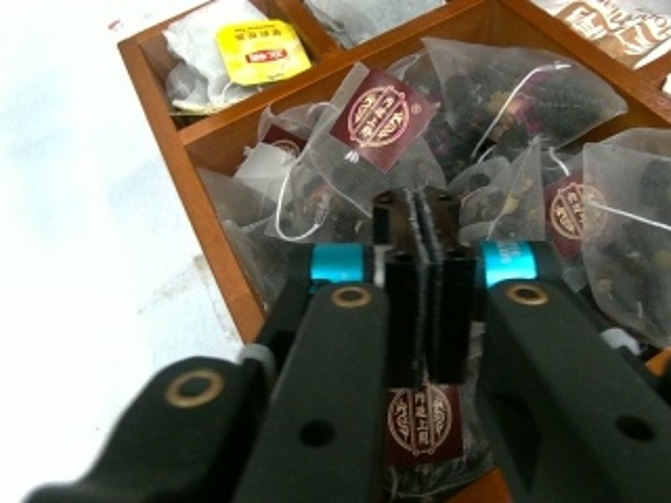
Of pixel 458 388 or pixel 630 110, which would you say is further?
pixel 630 110

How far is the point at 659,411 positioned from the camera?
5.0 centimetres

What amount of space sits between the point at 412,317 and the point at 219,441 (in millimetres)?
46

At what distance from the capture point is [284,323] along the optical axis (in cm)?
8.3

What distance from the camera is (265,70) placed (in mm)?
157

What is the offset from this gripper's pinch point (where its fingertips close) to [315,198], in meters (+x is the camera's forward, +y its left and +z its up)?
(0.018, 0.024, 0.021)

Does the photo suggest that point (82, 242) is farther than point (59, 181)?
No

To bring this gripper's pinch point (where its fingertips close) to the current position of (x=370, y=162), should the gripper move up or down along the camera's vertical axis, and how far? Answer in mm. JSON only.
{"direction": "up", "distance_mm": 30}

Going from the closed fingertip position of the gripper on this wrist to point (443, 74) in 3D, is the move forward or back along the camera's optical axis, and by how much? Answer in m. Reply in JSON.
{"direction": "forward", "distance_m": 0.035}

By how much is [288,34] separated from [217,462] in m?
0.153

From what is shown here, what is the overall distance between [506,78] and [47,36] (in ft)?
0.948

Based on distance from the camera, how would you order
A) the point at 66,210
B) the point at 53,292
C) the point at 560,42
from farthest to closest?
the point at 66,210 → the point at 53,292 → the point at 560,42

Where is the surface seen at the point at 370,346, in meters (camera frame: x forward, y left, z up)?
(0.065, -0.005, -0.014)

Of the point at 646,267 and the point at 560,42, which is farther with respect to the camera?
the point at 560,42

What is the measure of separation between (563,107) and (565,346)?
93 millimetres

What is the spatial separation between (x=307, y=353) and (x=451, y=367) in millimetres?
41

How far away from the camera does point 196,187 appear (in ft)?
0.447

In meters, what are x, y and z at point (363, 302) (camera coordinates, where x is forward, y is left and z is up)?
(0.075, -0.005, -0.008)

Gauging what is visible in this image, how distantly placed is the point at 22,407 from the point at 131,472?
6.08 inches

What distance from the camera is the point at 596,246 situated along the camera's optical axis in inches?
4.17

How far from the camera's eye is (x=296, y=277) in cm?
9.4

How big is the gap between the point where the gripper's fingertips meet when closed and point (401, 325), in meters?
0.023

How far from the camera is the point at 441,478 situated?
102mm

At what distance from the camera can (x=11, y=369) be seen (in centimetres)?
18.1

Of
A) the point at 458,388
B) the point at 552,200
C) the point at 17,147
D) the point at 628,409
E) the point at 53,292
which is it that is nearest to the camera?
the point at 628,409

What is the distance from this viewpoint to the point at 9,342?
0.613 feet

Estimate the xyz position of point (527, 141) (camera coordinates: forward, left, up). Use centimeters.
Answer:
(13.4, -5.9, 3.4)
